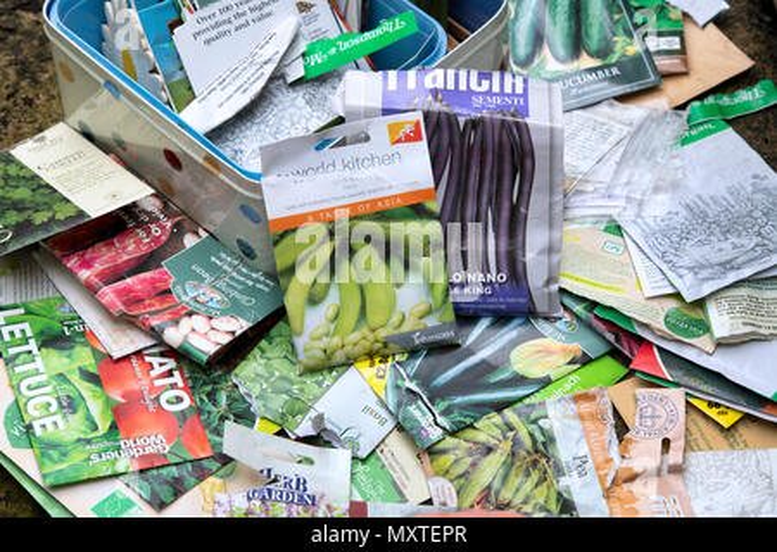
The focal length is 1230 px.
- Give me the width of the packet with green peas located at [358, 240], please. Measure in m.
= 0.110
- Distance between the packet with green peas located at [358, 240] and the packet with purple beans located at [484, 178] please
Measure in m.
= 0.095
